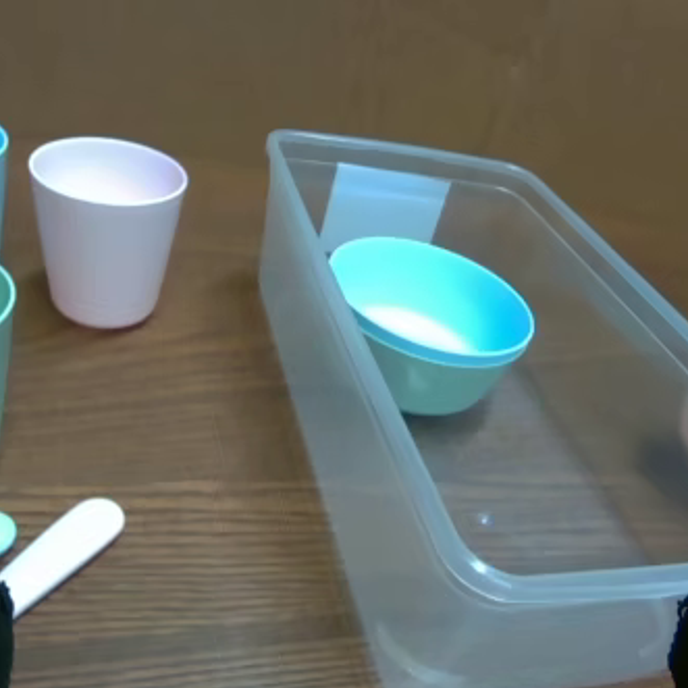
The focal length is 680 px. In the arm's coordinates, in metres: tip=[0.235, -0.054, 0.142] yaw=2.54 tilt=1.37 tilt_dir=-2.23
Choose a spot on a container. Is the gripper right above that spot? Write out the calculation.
Container: pixel (533, 516)
Going straight down, the gripper lands: below the image
Offset right in the image ≈ 0.139 m
Offset up in the image ≈ 0.174 m
Image right, in the arm's axes = (cos(yaw), sin(yaw)) = (cos(2.54), sin(2.54)) = (-0.824, 0.566)
Image up, in the arm's axes = (-sin(yaw), cos(yaw)) = (-0.566, -0.824)
Move = offset right × image right + offset up × image up = 0.139 × (-0.824, 0.566) + 0.174 × (-0.566, -0.824) = (-0.213, -0.065) m
New position = tip + move = (0.235, -0.054) + (-0.213, -0.065) = (0.022, -0.119) m
Distance to move = √((-0.213)² + (-0.065)²) = 0.223 m
Lined up (within 0.02 m)? 0.223 ≥ 0.02, so no
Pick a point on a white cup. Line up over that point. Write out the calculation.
White cup: pixel (107, 183)
Going straight down, the gripper lands: below the image
Offset right in the image ≈ -0.113 m
Offset up in the image ≈ 0.304 m
Image right, in the arm's axes = (cos(yaw), sin(yaw)) = (cos(2.54), sin(2.54)) = (-0.824, 0.566)
Image up, in the arm's axes = (-sin(yaw), cos(yaw)) = (-0.566, -0.824)
Move = offset right × image right + offset up × image up = -0.113 × (-0.824, 0.566) + 0.304 × (-0.566, -0.824) = (-0.079, -0.314) m
New position = tip + move = (0.235, -0.054) + (-0.079, -0.314) = (0.156, -0.368) m
Distance to move = √((-0.079)² + (-0.314)²) = 0.324 m
Already lined up (within 0.02 m)? 0.324 ≥ 0.02, so no
